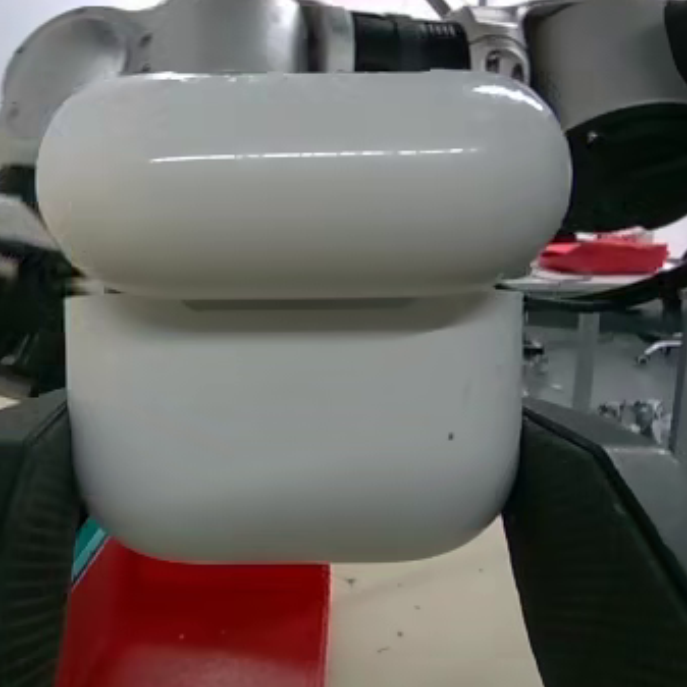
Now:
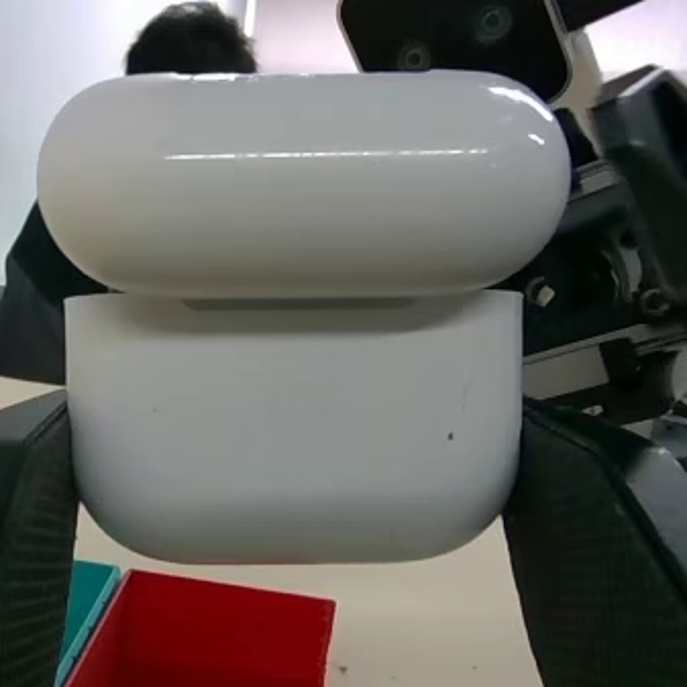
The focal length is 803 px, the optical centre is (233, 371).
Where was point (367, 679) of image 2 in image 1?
[374, 588]
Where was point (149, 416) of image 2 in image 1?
moved
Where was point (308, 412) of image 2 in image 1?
moved
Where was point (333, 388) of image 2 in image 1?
moved
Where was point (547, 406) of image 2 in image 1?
on the gripper
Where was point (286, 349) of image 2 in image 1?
moved
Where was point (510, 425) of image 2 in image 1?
on the gripper
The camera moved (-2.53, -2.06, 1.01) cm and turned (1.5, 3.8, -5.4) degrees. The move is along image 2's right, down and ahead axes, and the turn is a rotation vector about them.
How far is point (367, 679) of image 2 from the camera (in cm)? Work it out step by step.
In image 1: (374, 588)
Lens distortion: small
Corrected for the turn = (374, 588) rotated by (-1.5, -3.8, 5.4) degrees = (299, 619)
Shift in x = 299 - 367 = -68 px
Pixels from centre = 299 - 233 = 66 px
Depth = (focal length * move right - pixels from centre * move ahead) / shift = (803 * (-2.53) - 66 * 1.01) / (-68) = (-2031.59 - 66.66) / (-68) = -2098.25 / (-68) = 30.9 cm
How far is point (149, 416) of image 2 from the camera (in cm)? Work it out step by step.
In image 1: it moved, so can't triangulate
Depth ≈ 8.6 cm
